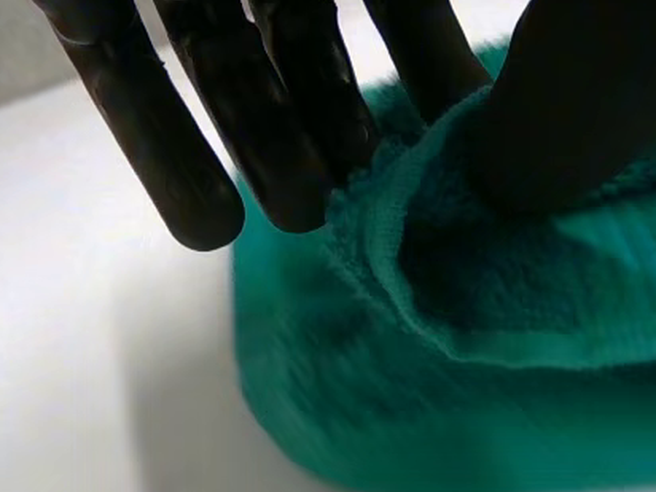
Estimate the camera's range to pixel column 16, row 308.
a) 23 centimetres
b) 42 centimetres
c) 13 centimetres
a
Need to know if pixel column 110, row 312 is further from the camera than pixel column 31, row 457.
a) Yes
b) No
a
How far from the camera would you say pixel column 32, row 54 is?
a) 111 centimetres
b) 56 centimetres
b
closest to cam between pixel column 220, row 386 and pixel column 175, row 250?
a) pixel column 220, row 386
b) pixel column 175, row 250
a
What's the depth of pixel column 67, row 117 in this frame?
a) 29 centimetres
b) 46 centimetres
b
